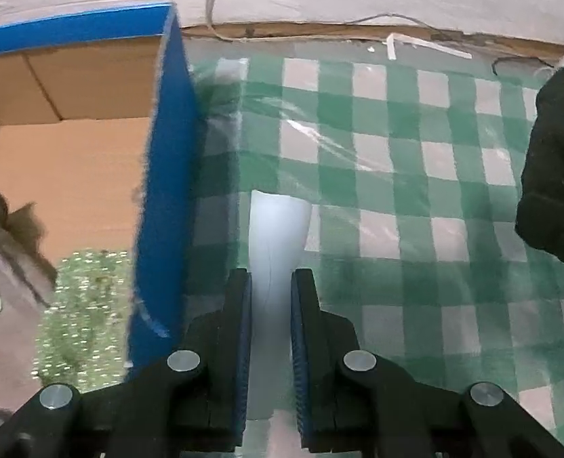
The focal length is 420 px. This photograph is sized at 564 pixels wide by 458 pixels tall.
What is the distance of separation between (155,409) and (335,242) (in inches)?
8.78

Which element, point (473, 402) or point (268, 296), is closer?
point (473, 402)

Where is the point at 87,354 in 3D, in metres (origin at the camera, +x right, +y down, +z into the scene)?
(-0.105, 0.072, 0.205)

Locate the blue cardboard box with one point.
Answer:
[167,150]

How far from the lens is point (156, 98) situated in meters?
0.187

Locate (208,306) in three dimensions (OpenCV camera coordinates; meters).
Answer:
(-0.045, 0.049, 0.255)

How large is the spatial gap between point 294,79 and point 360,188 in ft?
0.350

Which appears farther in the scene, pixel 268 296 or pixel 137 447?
pixel 268 296

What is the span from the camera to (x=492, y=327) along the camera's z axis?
0.272m

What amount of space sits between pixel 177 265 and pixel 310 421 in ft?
0.600

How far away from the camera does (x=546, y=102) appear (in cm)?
11.3

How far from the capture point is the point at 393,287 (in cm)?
27.7

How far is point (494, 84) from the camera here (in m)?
0.340

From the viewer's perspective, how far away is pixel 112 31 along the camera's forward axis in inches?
9.13

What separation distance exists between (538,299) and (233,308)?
0.939 feet

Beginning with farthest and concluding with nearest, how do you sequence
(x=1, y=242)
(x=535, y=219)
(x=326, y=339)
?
(x=1, y=242), (x=535, y=219), (x=326, y=339)

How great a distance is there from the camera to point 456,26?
0.858 m

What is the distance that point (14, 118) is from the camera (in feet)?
1.003
